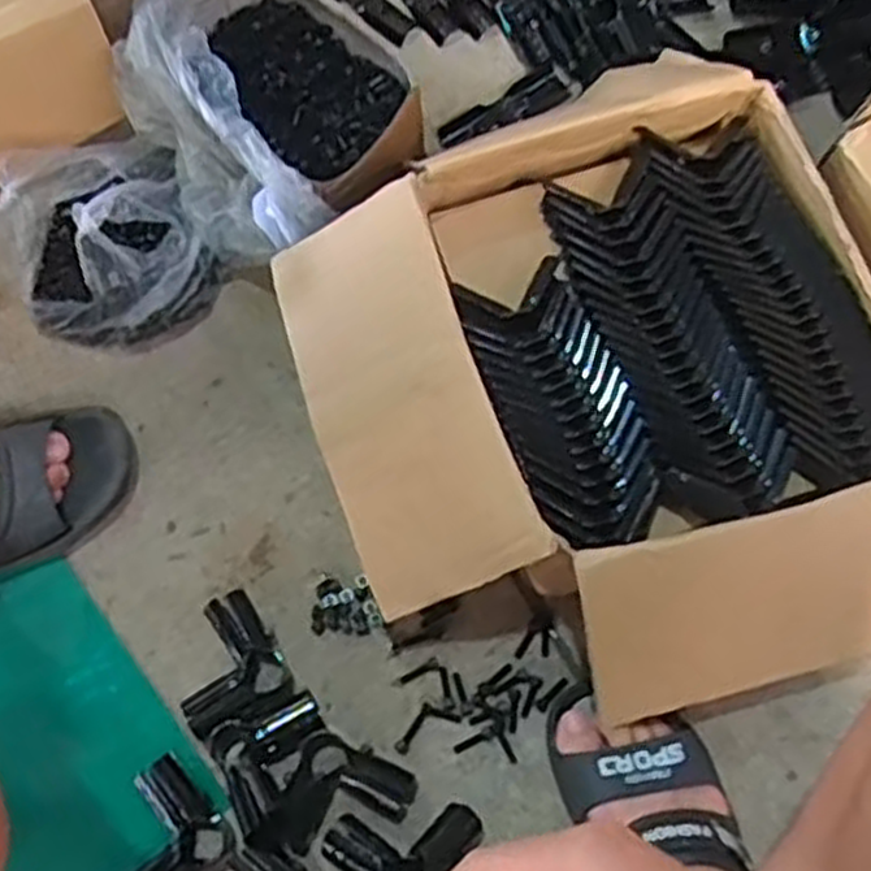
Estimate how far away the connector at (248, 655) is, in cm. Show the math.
Opposite edges: (212, 599), (268, 710)
Real size ≈ 9.3 cm
Apparent size = √((268 - 212)² + (710 - 599)²) = 124 px
Focal length ≈ 1000 px
Distance = focal length · real size / apparent size = 1000 · 9.3 / 124 = 75.0 cm
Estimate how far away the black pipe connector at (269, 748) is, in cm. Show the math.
Opposite edges: (216, 764), (324, 720)
Real size ≈ 8.3 cm
Apparent size = √((324 - 216)² + (764 - 720)²) = 117 px
Distance = focal length · real size / apparent size = 1000 · 8.3 / 117 = 70.9 cm
